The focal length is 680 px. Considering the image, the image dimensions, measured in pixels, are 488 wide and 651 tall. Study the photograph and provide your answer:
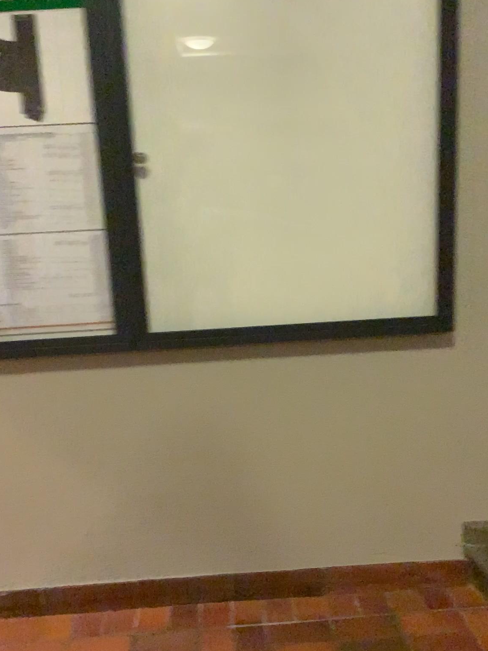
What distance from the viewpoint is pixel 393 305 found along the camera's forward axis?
2091 mm

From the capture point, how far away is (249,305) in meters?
2.07

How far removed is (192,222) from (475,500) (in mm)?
1291

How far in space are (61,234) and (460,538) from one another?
1.59 m

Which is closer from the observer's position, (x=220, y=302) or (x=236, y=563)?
(x=220, y=302)

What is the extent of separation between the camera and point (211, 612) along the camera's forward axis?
2.21 metres

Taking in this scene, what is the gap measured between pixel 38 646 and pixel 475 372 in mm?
1585

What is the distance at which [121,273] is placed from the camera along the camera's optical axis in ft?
6.56

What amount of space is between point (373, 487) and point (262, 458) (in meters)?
0.38

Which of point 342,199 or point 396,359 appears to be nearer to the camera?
point 342,199

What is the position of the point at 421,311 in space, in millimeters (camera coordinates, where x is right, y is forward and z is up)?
(548, 2101, 43)

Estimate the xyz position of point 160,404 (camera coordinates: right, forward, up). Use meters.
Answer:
(-0.26, 2.12, -0.24)

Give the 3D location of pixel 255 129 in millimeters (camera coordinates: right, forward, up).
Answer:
(35, 1941, 566)

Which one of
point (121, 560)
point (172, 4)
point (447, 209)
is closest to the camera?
point (172, 4)

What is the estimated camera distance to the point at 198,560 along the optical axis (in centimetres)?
226

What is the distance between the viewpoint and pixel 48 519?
2194 mm

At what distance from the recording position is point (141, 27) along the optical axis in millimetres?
1854

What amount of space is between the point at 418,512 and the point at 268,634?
24.1 inches

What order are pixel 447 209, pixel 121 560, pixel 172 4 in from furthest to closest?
pixel 121 560 > pixel 447 209 > pixel 172 4

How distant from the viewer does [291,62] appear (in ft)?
6.25

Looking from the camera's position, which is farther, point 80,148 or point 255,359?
point 255,359

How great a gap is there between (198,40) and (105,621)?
1.80 m

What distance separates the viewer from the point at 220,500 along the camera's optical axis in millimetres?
2215
